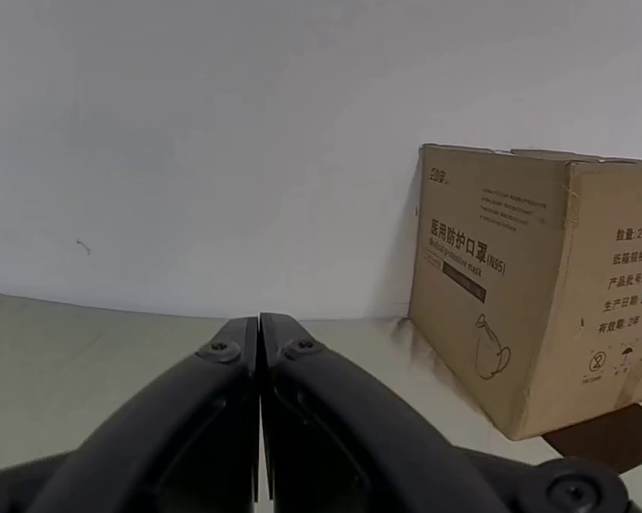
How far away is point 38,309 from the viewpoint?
3.365ft

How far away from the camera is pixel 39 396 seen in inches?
27.03

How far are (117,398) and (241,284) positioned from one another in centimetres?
50.4

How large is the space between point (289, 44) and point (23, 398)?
1010 mm

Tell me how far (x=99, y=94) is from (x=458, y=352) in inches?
42.38

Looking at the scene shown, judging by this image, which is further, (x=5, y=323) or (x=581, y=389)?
(x=5, y=323)

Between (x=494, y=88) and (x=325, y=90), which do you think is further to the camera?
(x=494, y=88)

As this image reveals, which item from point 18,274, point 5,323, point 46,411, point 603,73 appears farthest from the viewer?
point 603,73

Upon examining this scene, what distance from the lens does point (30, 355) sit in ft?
2.641

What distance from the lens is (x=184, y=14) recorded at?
950 millimetres

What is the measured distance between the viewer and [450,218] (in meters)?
1.018

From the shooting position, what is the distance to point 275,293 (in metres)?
1.207

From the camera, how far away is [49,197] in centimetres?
102.7

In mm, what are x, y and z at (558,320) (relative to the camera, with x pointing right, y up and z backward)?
(384, -124, -661)

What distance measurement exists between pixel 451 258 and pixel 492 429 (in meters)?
0.407

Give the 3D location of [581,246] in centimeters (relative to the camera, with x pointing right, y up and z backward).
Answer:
(41.2, -0.9, -62.9)

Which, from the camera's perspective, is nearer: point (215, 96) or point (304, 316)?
point (215, 96)

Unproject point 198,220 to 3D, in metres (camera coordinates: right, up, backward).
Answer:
(-0.318, 0.089, -1.113)

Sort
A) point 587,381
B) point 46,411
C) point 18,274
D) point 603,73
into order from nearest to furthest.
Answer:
1. point 46,411
2. point 587,381
3. point 18,274
4. point 603,73

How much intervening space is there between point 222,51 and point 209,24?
0.258 feet

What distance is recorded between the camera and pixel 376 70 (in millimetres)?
1078

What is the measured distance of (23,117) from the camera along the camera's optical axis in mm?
948

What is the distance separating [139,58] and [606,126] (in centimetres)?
148.5
